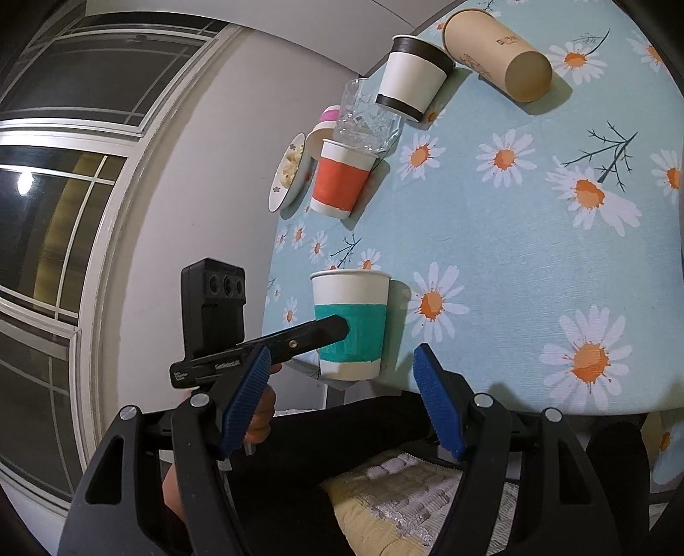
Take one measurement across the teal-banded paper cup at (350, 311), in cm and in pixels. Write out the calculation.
Actual size ≈ 9.2 cm
Edge pixels: (350, 269), (350, 380)
Size in pixels = 380 - 269 = 111 px
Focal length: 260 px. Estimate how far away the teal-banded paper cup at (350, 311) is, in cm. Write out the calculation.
Distance from the camera = focal length * actual size / size in pixels = 260 * 9.2 / 111 = 21.5 cm
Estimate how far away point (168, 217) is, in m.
0.711
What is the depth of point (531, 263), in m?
0.133
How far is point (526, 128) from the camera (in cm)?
13.5
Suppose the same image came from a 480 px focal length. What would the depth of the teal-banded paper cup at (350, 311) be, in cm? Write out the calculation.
Distance from the camera = focal length * actual size / size in pixels = 480 * 9.2 / 111 = 39.8 cm
